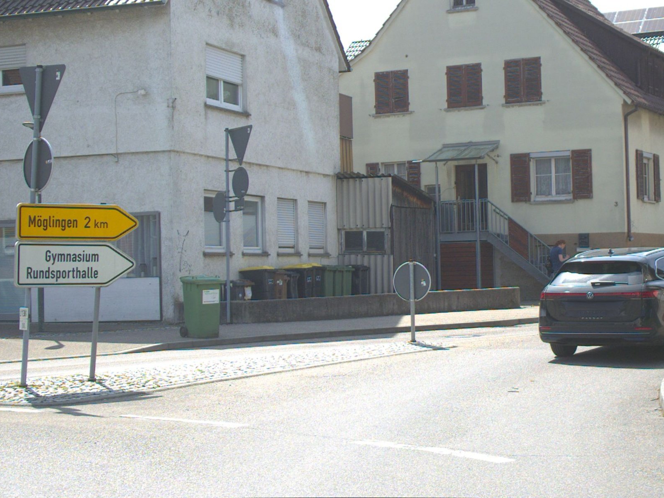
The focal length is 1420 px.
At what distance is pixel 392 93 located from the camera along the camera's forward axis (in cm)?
4120

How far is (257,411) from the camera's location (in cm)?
1372

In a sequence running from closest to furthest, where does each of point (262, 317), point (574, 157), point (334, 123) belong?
1. point (262, 317)
2. point (334, 123)
3. point (574, 157)

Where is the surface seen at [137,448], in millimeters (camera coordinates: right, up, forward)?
(-1528, -1558, 11215)

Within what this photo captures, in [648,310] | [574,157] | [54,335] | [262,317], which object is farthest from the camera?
[574,157]

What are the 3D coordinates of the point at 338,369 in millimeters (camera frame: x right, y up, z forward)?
(81, -1531, 18222)

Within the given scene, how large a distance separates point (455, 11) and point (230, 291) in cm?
1807

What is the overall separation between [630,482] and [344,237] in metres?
26.3

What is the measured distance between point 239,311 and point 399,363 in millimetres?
8805

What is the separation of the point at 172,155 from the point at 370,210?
909cm

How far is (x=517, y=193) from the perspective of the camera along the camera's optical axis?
39.4m

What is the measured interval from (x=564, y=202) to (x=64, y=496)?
31056mm

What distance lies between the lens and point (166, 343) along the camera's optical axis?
929 inches

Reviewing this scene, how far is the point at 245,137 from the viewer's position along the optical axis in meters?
27.3

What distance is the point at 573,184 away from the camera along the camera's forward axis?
39.0 metres

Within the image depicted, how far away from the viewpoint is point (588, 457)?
10.7 metres

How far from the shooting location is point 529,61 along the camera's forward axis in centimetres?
3918

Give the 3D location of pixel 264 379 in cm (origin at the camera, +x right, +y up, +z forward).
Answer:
(-82, -156, 1717)

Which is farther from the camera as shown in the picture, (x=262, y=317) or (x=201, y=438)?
(x=262, y=317)

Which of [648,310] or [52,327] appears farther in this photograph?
[52,327]

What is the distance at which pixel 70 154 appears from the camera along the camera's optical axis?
94.4 ft

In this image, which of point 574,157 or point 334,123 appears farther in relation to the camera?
point 574,157

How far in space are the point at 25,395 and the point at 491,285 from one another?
2437cm
